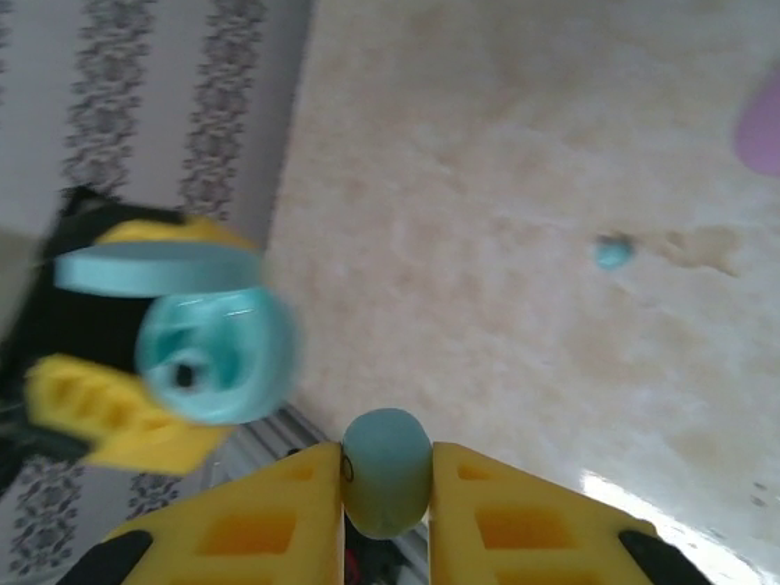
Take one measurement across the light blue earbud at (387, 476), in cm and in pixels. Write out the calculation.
Real span ~ 2.0 cm
Edges: (387, 408), (387, 538)
Span in pixels = 538 - 408 = 130 px
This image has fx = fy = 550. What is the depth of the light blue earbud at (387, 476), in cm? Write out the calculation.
Distance = focal length * real span / span in pixels = 550 * 2.0 / 130 = 8.5 cm
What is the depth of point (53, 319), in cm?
19.6
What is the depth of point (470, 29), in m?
0.473
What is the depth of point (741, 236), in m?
0.301
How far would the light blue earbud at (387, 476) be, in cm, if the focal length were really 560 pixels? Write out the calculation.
Distance = focal length * real span / span in pixels = 560 * 2.0 / 130 = 8.6 cm
